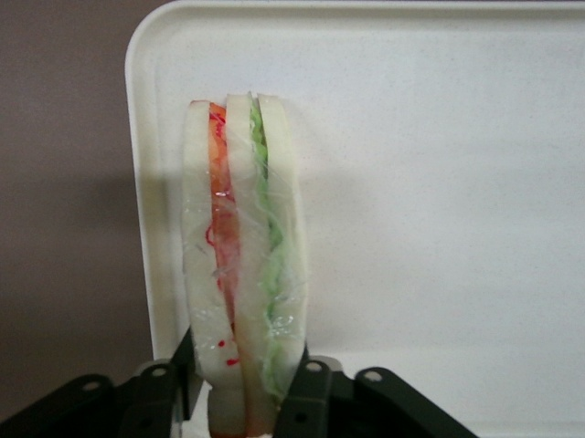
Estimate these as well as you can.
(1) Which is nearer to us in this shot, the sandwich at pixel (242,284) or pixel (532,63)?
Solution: The sandwich at pixel (242,284)
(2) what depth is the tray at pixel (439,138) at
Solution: Around 8 in
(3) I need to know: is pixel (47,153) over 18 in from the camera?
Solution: No
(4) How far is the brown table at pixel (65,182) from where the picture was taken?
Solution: Around 8 in
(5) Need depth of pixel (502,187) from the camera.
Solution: Around 8 in
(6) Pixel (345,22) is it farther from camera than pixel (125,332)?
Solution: No
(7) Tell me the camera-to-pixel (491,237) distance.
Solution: Around 8 in
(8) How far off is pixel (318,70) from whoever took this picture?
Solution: Around 7 in
